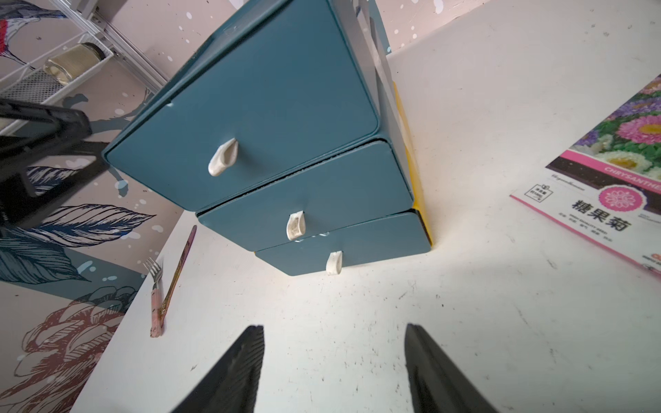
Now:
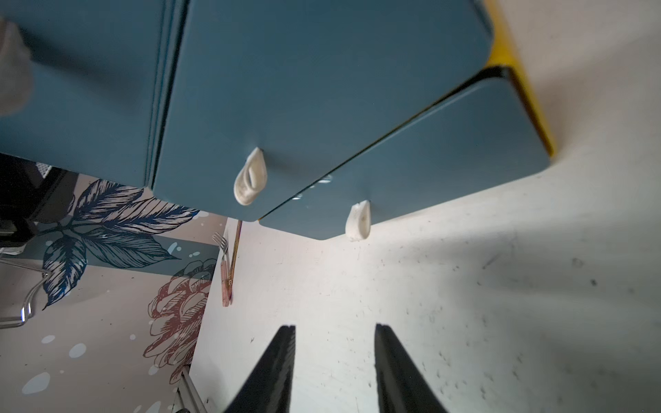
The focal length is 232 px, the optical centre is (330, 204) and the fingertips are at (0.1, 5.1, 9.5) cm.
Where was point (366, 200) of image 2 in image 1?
[341, 251]
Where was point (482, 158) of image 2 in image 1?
[404, 240]
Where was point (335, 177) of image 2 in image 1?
[330, 234]
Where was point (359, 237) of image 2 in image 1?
[335, 273]
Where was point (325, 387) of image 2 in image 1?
[282, 391]
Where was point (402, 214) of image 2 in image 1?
[357, 264]
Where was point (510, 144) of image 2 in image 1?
[416, 237]
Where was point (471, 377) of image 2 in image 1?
[388, 359]
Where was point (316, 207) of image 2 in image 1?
[307, 249]
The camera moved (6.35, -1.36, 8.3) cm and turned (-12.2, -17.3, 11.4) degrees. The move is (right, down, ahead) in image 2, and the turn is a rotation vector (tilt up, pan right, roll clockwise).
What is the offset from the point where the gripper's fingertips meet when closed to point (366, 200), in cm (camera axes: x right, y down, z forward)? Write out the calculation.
Same point in image 1: (341, 251)
Lens distortion: small
Corrected for the turn = (341, 251) rotated by (12.2, 17.3, -11.4) degrees = (418, 192)
Disparity in x = 418 - 366 = 52 px
Pixels from centre = 418 - 330 = 88 px
Depth = (focal length * move right - pixels from centre * move ahead) / disparity = (232 * 6.35 - 88 * 8.3) / 52 = (1473.2 - 730.4) / 52 = 742.8 / 52 = 14.3 cm
Right of the camera = (x - centre x) * depth / focal length = (366 - 330) * 14.3 / 232 = 2.2 cm
Down from the camera = (y - centre y) * depth / focal length = (200 - 204) * 14.3 / 232 = -0.2 cm
From the fingertips = (right, down, depth) - fingertips = (2.2, -0.2, 14.3) - (0.1, 5.1, 9.5) = (2.1, -5.3, 4.8) cm
Is that point where the fingertips would close? no
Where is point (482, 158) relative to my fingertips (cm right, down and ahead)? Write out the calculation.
Same point in image 1: (404, 240)
Lens distortion: small
Corrected for the turn = (404, 240) rotated by (12.2, 17.3, -11.4) degrees = (493, 166)
Disparity in x = 493 - 482 = 11 px
Pixels from centre = 493 - 330 = 163 px
Depth = (focal length * move right - pixels from centre * move ahead) / disparity = (232 * 6.35 - 163 * 8.3) / 11 = (1473.2 - 1352.9) / 11 = 120.3 / 11 = 10.9 cm
Right of the camera = (x - centre x) * depth / focal length = (482 - 330) * 10.9 / 232 = 7.1 cm
Down from the camera = (y - centre y) * depth / focal length = (158 - 204) * 10.9 / 232 = -2.2 cm
From the fingertips = (right, down, depth) - fingertips = (7.1, -2.2, 10.9) - (0.1, 5.1, 9.5) = (7.0, -7.3, 1.4) cm
Is that point where the fingertips would close? no
